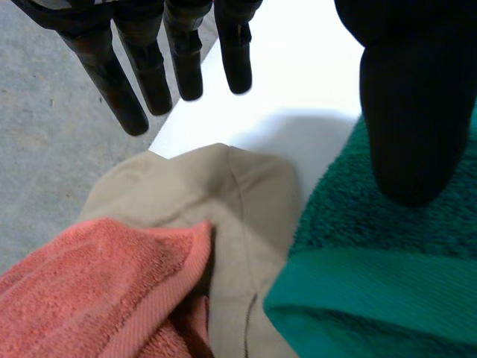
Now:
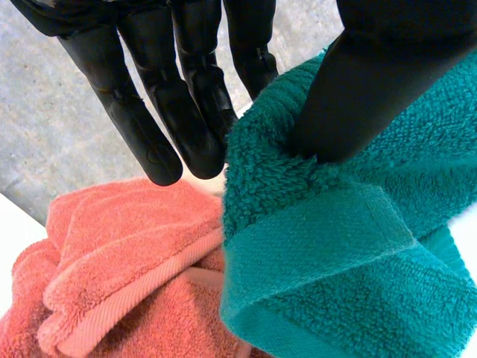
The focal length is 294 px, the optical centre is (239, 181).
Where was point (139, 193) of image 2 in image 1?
[54, 262]
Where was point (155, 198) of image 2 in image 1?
[74, 262]
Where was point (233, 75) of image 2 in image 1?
hidden
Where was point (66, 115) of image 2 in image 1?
out of view
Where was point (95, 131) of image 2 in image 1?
[20, 185]
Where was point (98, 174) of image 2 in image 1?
[48, 231]
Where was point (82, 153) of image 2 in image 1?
[18, 215]
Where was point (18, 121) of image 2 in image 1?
out of view
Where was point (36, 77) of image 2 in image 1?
out of view
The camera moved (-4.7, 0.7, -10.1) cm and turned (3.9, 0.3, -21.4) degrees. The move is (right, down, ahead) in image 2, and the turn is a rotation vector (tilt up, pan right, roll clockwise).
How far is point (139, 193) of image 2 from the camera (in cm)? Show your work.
In image 1: (54, 262)
Lens distortion: small
With the camera's turn undone = (54, 262) rotated by (-3.9, -0.3, 21.4) degrees = (29, 208)
Disparity in x = 29 - 139 = -110 px
Pixels from centre = 29 - 239 = -210 px
Depth = (focal length * move right - pixels from centre * move ahead) / disparity = (294 * (-4.7) - (-210) * (-10.1)) / (-110) = (-1381.8 - 2121) / (-110) = -3502.8 / (-110) = 31.8 cm
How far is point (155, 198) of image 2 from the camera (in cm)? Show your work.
In image 1: (74, 262)
Lens distortion: small
With the camera's turn undone = (74, 262) rotated by (-3.9, -0.3, 21.4) degrees = (47, 216)
Disparity in x = 47 - 155 = -108 px
Pixels from centre = 47 - 239 = -192 px
Depth = (focal length * move right - pixels from centre * move ahead) / disparity = (294 * (-4.7) - (-192) * (-10.1)) / (-108) = (-1381.8 - 1939.2) / (-108) = -3321 / (-108) = 30.8 cm
